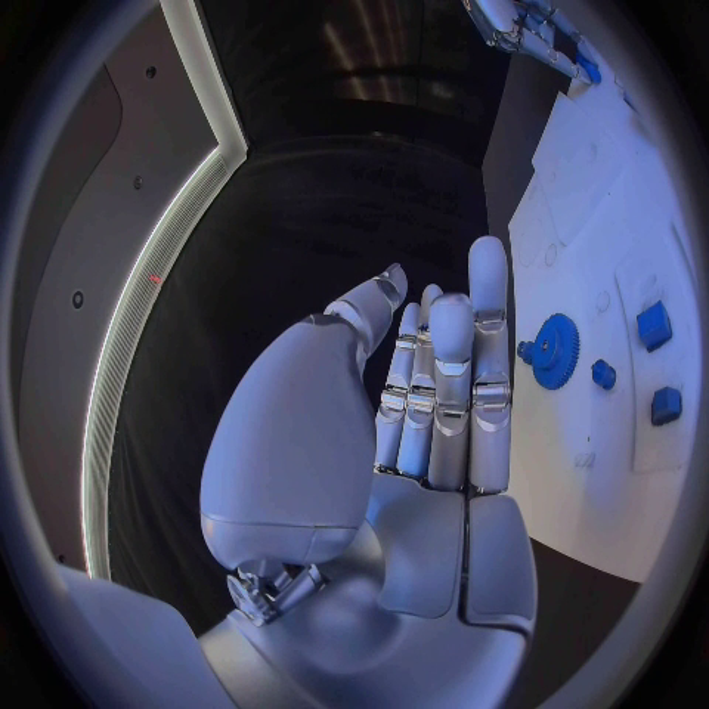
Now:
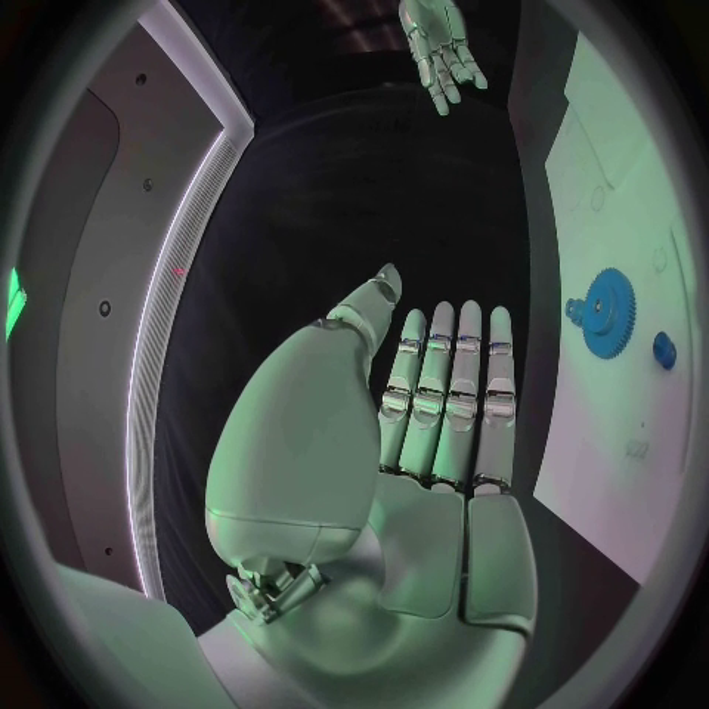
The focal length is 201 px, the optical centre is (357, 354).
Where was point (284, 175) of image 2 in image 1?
[270, 203]
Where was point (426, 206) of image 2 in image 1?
[400, 252]
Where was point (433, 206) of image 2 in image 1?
[407, 252]
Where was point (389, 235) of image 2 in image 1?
[364, 276]
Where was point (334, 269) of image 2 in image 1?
[309, 303]
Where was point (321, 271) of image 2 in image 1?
[296, 302]
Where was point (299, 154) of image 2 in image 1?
[286, 186]
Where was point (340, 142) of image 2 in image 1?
[326, 181]
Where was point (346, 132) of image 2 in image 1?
[333, 172]
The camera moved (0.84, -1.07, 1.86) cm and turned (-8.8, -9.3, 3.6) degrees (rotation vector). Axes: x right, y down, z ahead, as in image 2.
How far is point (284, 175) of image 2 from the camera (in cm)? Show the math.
In image 1: (270, 203)
Lens distortion: too large to triangulate
Estimated depth ≈ 75.4 cm
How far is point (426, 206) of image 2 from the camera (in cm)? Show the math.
In image 1: (400, 252)
Lens distortion: too large to triangulate
Estimated depth ≈ 53.4 cm
